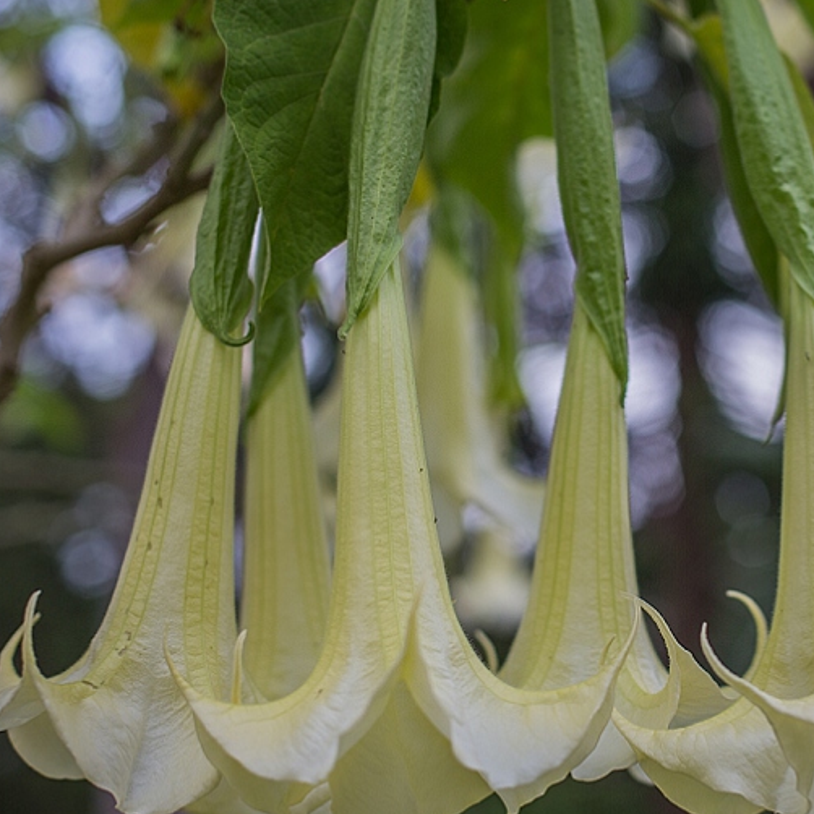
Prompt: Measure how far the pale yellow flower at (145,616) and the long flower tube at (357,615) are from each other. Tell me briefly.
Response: roughly 8.8 centimeters

